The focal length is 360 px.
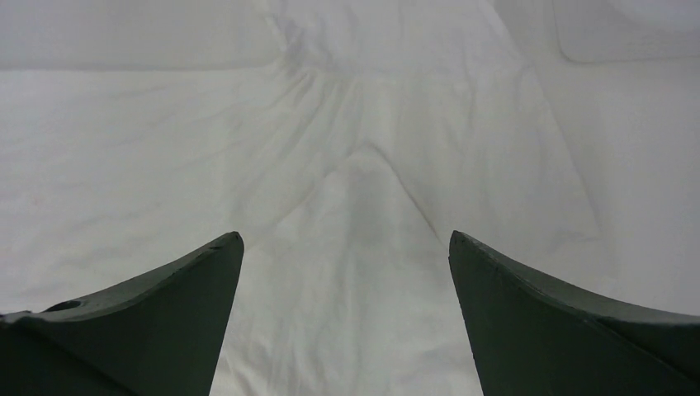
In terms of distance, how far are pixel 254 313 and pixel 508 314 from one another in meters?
0.206

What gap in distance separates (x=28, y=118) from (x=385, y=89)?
0.299 m

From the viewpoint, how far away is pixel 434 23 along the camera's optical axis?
0.282m

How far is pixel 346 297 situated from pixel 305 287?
3.0 centimetres

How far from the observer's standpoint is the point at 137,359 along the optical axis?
3.00 inches

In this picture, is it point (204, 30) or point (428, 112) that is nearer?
point (428, 112)

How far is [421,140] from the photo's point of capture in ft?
0.884

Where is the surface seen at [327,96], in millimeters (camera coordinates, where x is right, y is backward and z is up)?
(-17, -280, 81)

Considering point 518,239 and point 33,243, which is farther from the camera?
point 33,243

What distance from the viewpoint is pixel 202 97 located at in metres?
0.288

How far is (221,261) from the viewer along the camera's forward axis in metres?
0.125

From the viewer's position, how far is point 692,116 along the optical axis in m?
0.257

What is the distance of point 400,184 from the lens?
10.47 inches

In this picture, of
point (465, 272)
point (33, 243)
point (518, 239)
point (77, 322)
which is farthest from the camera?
point (33, 243)

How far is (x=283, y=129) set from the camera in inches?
10.99

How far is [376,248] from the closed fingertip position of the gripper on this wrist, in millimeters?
115

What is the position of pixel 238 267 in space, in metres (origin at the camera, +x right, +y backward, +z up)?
(-0.045, -0.147, -0.028)

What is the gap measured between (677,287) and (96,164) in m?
0.442

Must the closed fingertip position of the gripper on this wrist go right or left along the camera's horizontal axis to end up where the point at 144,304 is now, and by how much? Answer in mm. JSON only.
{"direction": "left", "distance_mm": 44}

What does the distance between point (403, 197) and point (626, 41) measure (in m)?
0.204

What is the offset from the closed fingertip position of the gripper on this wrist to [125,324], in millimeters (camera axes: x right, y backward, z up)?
(-44, 77, -9)

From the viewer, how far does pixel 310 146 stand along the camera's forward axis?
27.5 cm

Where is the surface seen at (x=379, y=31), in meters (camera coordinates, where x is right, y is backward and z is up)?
(0.025, -0.285, 0.135)

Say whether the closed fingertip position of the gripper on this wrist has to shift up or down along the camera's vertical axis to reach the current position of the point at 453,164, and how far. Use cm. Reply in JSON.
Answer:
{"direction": "up", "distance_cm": 4.3}

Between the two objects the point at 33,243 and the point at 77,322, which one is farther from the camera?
the point at 33,243

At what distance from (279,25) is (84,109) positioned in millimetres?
177

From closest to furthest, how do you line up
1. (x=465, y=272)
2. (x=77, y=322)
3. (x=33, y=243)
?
1. (x=77, y=322)
2. (x=465, y=272)
3. (x=33, y=243)
